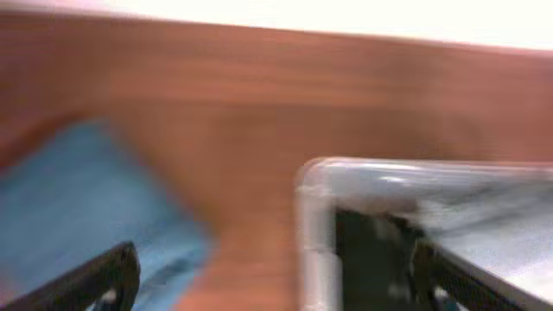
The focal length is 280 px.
Operator: Need the left-right offset of the blue cloth at pixel (85, 202) wrt the fingertips. Roughly is fine. Write numbers in words.
Robot: Left by twenty-three centimetres.
Operator: Along the approach direction, how far must the gripper still advance to reach the blue cloth at pixel (85, 202)? Roughly is fine. Write numbers in words.
Robot: Twenty centimetres.
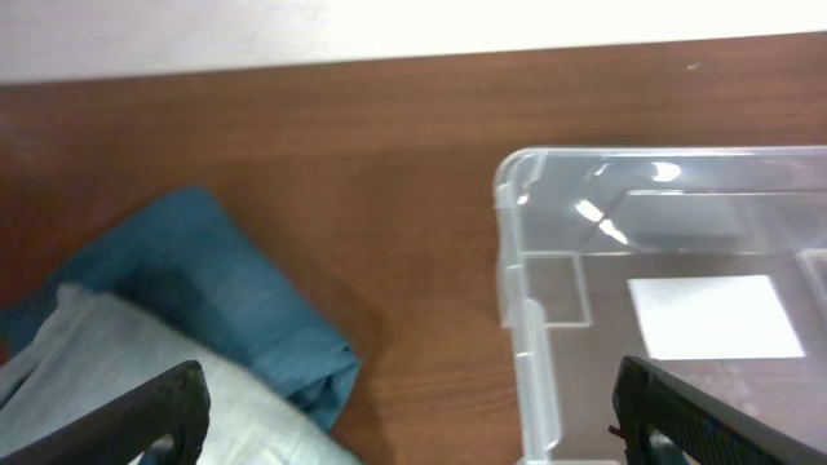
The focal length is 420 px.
Operator: Need the left-right offset of the blue cloth at pixel (176, 260) wrt the fingertips. Roughly is fine. Write numbers in words.
Robot: Left by twenty centimetres.
Operator: Along the approach direction, how far must the gripper still advance to reach the blue cloth at pixel (176, 260)? Roughly is fine. Write numbers in words.
Robot: Twenty-three centimetres.
